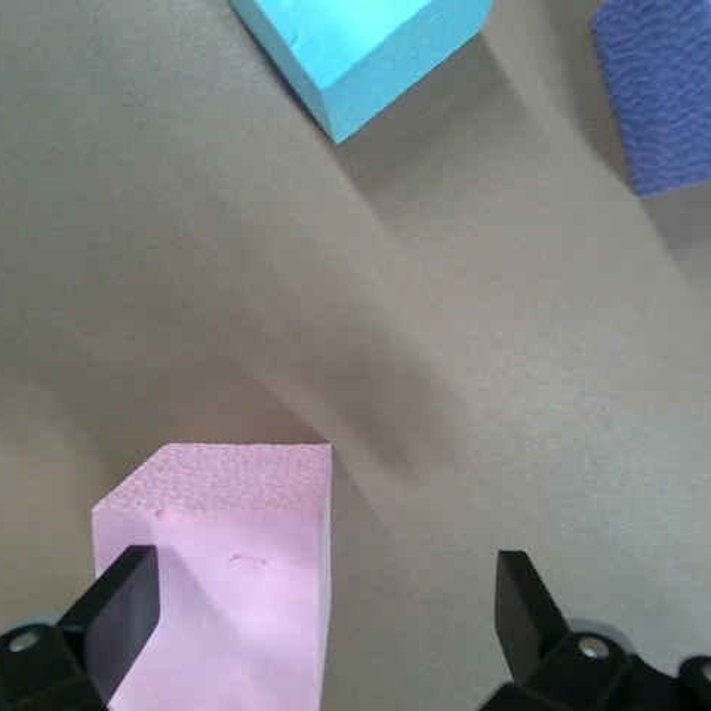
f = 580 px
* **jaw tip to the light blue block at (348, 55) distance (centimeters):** 13.6
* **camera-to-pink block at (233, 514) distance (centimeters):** 14.6
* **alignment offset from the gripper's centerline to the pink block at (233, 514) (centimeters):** left: 2.3 and up: 2.5
